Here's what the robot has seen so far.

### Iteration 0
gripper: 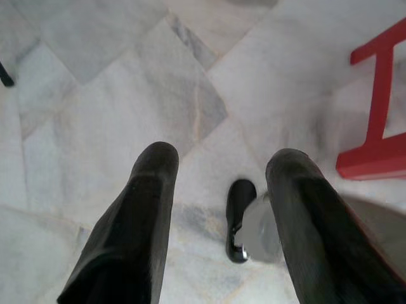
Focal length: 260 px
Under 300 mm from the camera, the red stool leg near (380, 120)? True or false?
false
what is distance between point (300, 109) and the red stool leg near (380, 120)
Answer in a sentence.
I'd say 190 mm.
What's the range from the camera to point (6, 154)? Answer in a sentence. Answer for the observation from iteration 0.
I'd say 703 mm.

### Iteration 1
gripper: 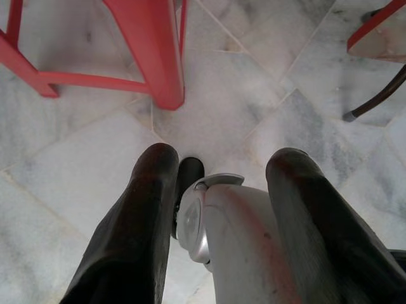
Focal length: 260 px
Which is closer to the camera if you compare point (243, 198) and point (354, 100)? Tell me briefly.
Should be point (243, 198).
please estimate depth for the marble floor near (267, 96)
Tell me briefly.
671 mm or so.
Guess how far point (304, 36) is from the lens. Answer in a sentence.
It's about 686 mm away.
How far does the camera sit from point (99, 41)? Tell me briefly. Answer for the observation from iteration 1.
626 mm, roughly.
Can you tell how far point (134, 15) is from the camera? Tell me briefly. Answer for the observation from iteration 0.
Close to 726 mm.
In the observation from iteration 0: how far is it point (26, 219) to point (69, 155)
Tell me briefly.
roughly 202 mm
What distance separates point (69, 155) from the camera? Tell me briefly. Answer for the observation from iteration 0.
About 693 mm.
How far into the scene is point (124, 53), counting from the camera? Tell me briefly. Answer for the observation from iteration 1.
Around 632 mm.
